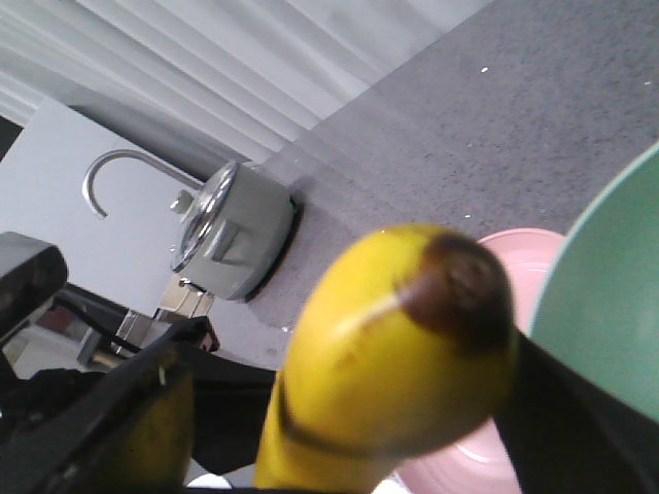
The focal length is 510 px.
<question>How far away is the green bowl at column 595, row 321 from the hand's fingertips in metres? Leave out the unit.</question>
<answer>0.161</answer>
<question>How far away is the pink plate at column 475, row 465 from the hand's fingertips in metres? Leave out the unit.</question>
<answer>0.260</answer>
<question>How far away is the banana at column 399, row 362 from the hand's fingertips in metres? Leave out the unit.</question>
<answer>0.044</answer>
